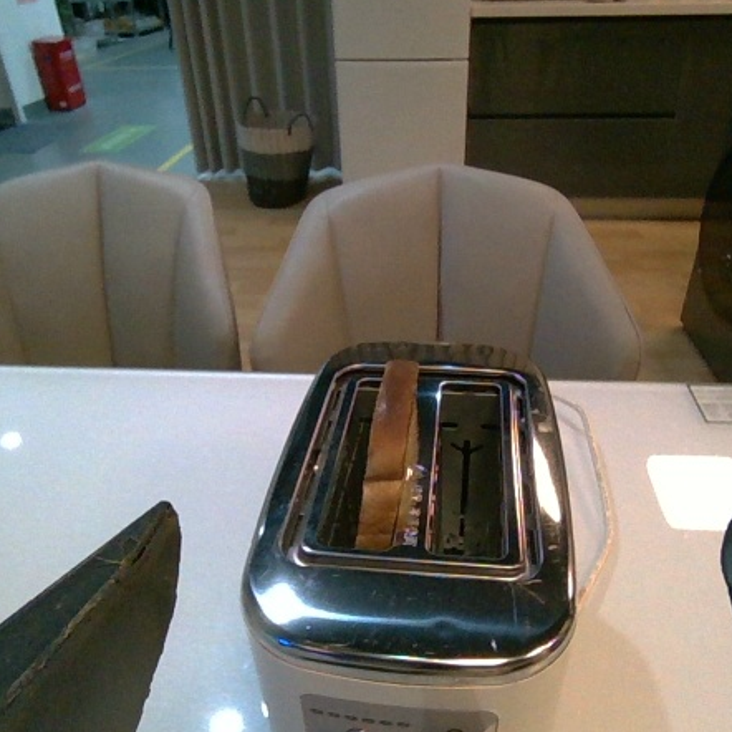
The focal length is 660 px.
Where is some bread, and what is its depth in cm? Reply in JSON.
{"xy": [390, 489], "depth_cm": 32.5}
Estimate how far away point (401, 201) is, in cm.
89.8
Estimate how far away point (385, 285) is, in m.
0.910
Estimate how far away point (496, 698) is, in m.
0.276
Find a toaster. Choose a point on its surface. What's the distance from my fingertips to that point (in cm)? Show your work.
Where the fingertips would meet: pixel (447, 530), depth ≈ 10.0 cm
Toaster: pixel (413, 654), depth ≈ 27.0 cm
Ahead = object depth − fingertip depth = 27.0 − 10.0 = 17.0 cm
Right of the fingertips ≈ -0.1 cm
Down from the fingertips ≈ 8.9 cm
Straight-line distance = √(ahead² + right² + down²) = √(17.0² + (-0.1)² + 8.9²) = 19.2 cm
